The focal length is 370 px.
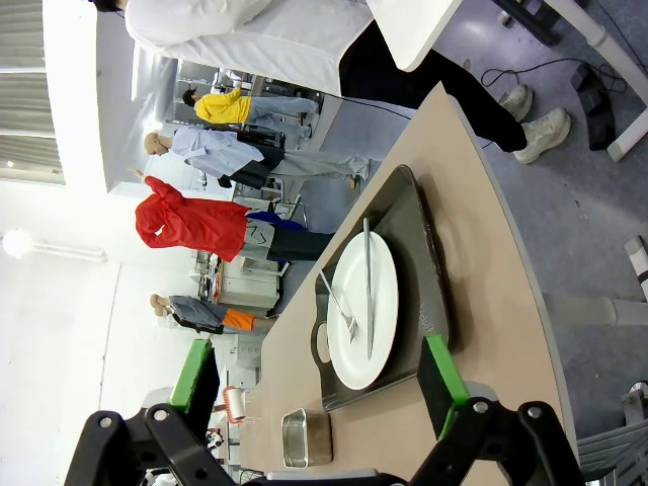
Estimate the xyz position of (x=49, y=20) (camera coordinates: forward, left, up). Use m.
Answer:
(2.023, 2.368, 1.970)

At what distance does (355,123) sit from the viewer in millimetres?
3048

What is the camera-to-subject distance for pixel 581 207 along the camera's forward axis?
1.063 metres

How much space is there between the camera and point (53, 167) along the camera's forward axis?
13.379 feet

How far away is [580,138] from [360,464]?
1287 millimetres

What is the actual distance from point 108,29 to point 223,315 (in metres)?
3.648

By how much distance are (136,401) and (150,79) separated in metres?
4.329

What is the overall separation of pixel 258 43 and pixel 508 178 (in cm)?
113.9

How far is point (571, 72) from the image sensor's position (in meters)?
1.089

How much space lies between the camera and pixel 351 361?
59.9 centimetres

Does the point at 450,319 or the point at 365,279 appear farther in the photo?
the point at 365,279

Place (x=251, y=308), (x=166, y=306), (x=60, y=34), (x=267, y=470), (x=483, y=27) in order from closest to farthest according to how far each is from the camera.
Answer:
(x=267, y=470)
(x=483, y=27)
(x=60, y=34)
(x=166, y=306)
(x=251, y=308)

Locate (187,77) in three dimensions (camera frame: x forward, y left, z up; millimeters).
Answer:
(4348, 1852, 2334)

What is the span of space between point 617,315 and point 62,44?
3.985m

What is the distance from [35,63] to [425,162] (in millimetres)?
4248

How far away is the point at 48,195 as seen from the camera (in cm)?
421.5

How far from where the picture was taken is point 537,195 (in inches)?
49.85

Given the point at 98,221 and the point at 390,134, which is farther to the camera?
the point at 98,221

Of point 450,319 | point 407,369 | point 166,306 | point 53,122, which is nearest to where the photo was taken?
point 450,319

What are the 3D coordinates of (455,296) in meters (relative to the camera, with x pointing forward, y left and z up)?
(0.409, -0.152, -0.054)

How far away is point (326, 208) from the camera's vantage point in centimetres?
348.9

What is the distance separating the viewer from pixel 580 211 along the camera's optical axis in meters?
1.065

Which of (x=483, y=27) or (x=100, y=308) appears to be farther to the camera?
(x=100, y=308)
